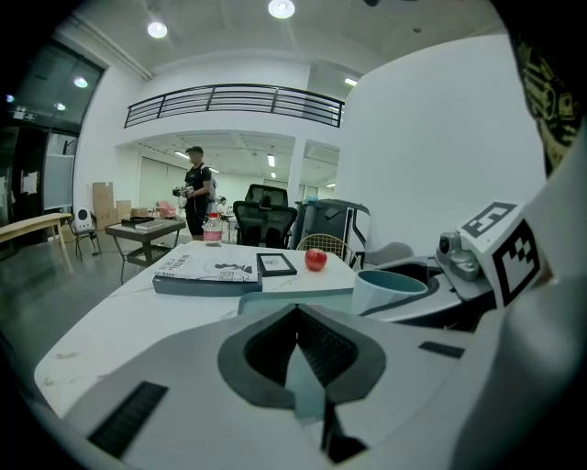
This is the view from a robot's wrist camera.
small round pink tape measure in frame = No
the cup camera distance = 0.10 m
